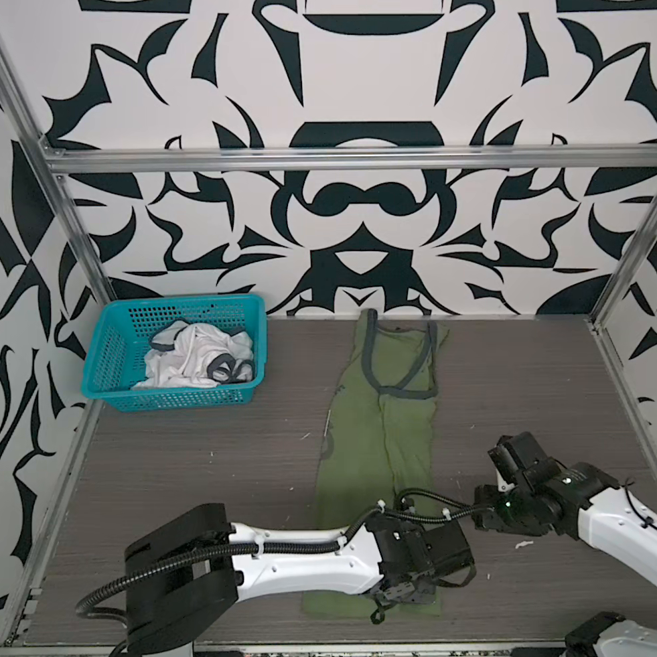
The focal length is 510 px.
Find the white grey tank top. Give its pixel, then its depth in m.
(181, 354), 1.033 m
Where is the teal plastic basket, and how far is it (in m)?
(118, 339), 1.127 m
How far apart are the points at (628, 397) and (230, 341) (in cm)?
89.4
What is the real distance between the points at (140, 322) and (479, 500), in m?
0.824
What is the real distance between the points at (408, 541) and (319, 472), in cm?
35.8
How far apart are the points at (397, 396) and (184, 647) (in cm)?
66.8
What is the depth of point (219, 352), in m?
0.970
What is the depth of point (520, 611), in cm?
81.6
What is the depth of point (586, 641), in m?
0.654
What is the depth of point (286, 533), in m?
0.505
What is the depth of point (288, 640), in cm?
78.8
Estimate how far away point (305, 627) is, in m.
0.806
